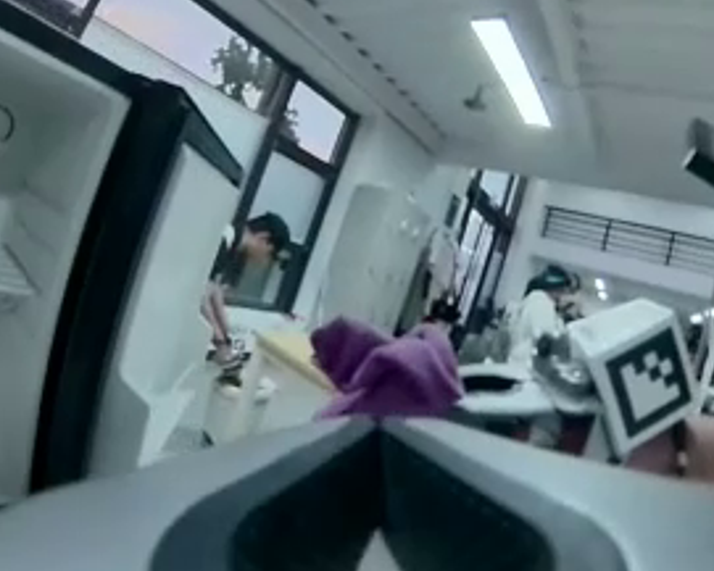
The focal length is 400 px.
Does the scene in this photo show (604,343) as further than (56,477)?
No

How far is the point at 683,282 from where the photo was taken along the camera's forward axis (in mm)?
3220

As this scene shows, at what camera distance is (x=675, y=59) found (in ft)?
5.28

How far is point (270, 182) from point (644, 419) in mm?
3171

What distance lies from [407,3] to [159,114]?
2492mm

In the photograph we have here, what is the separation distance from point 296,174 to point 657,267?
358.5 centimetres

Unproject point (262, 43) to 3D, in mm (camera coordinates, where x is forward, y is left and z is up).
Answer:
(2616, 734, 1816)

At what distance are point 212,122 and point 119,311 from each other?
8.962ft

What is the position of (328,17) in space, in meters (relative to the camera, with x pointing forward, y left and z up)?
(2.503, 0.223, 1.962)

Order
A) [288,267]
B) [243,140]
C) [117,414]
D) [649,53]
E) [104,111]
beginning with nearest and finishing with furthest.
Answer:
[104,111], [117,414], [649,53], [243,140], [288,267]

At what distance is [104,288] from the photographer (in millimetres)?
283

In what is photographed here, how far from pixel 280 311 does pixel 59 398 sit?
3338mm

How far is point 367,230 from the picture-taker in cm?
329.2

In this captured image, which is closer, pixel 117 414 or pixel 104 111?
pixel 104 111

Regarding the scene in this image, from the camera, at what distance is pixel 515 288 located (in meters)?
4.12

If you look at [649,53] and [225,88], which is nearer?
[649,53]

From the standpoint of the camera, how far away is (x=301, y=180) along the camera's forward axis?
333.8 cm

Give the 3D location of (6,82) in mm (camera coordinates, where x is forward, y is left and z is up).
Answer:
(293, 359, 192)

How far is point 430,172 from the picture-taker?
4.12 meters

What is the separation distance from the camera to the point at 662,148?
2.52m

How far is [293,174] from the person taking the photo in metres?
3.25

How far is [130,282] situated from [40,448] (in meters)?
0.18

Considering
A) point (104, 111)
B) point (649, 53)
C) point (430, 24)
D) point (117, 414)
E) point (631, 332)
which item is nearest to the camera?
point (631, 332)
